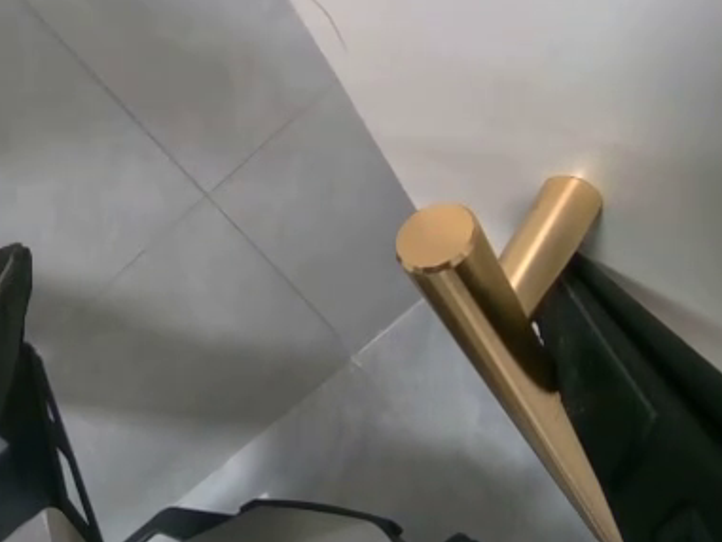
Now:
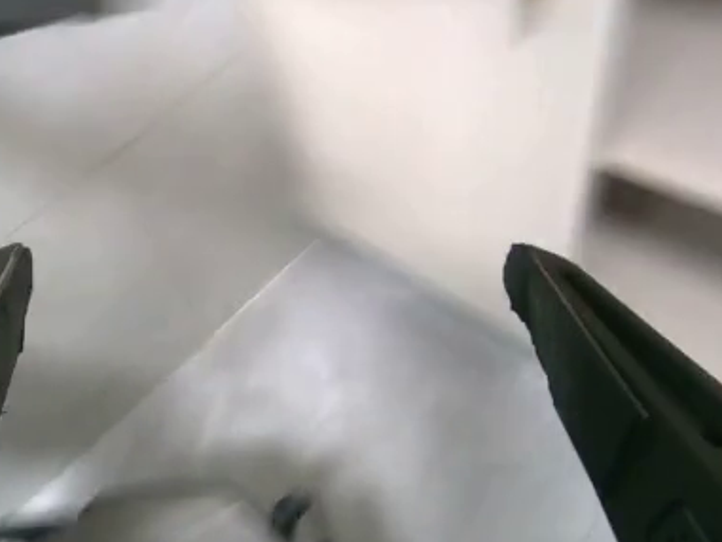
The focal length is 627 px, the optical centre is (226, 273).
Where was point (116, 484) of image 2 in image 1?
[270, 491]
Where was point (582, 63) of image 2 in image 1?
out of view
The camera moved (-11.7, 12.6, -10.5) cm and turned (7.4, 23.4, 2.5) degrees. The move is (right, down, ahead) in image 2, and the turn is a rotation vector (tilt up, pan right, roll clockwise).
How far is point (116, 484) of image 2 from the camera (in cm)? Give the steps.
Same point in image 1: (270, 491)
Lens distortion: small
Without the rotation = (270, 491) rotated by (-7.4, -23.4, -2.5) degrees = (13, 607)
Shift in y = 607 - 484 = 123 px
Pixels from centre = 607 - 273 = 334 px
Depth = (focal length * move down - pixels from centre * move ahead) / shift = (627 * 12.6 - 334 * (-10.5)) / 123 = (7900.2 - (-3507)) / 123 = 11407.2 / 123 = 92.7 cm
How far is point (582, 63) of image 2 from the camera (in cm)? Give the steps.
Same point in image 1: out of view, so can't triangulate
Depth by eye ~ 42.4 cm
